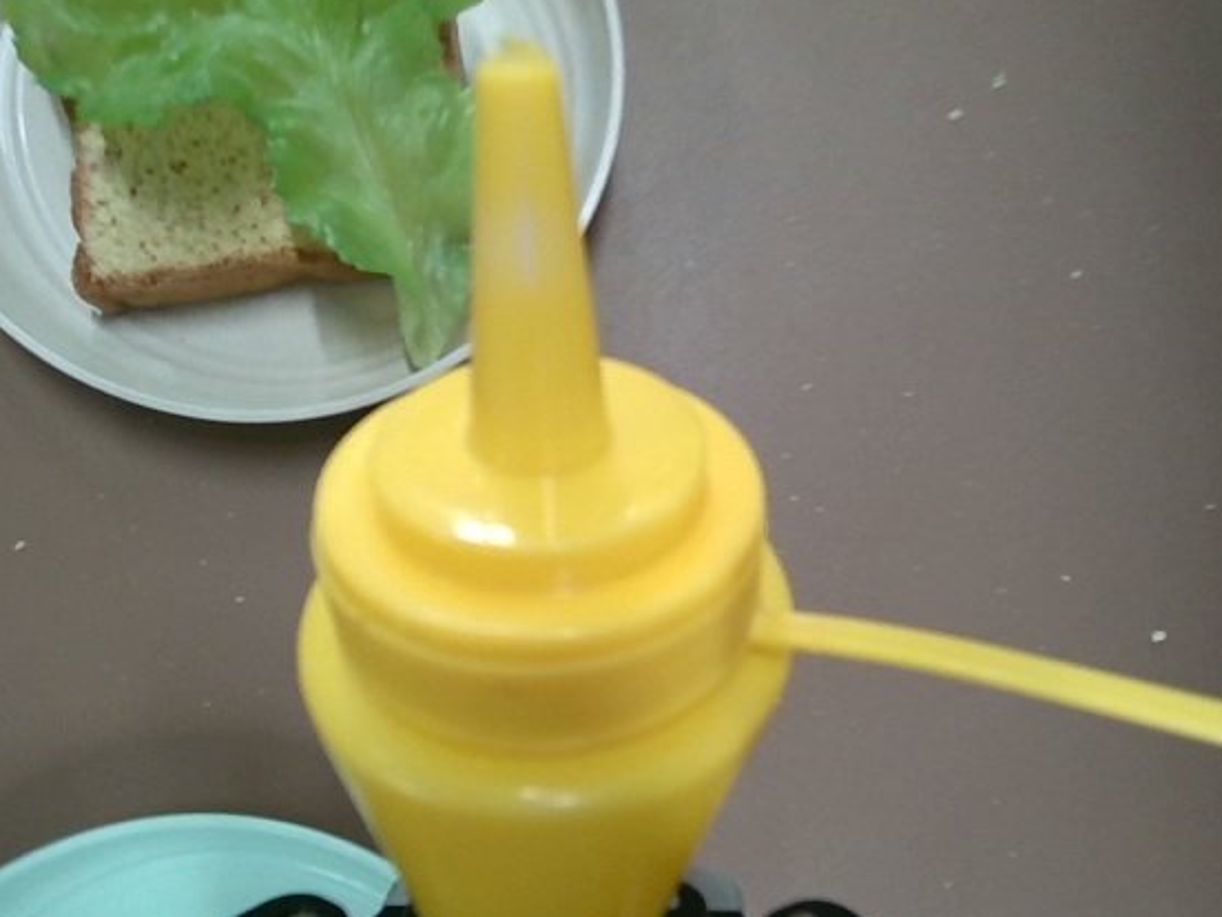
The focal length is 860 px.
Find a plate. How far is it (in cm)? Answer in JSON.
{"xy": [297, 353], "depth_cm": 24.9}
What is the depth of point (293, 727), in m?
0.251
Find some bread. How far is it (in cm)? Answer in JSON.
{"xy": [175, 209], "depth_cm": 23.6}
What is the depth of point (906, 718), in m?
0.268
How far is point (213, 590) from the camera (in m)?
0.252
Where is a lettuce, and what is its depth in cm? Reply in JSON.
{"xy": [337, 71], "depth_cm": 22.2}
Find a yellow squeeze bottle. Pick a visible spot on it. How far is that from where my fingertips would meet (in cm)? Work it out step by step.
Where the fingertips would meet: at (584, 836), depth ~ 16.4 cm
Yellow squeeze bottle: at (539, 685), depth ~ 7.0 cm
Ahead = object depth - fingertip depth = 7.0 - 16.4 = -9.4 cm
Right of the fingertips ~ 0.2 cm
Down from the fingertips ~ -4.7 cm
Distance = sqrt(ahead**2 + right**2 + down**2) = sqrt((-9.4)**2 + 0.2**2 + (-4.7)**2) = 10.5 cm
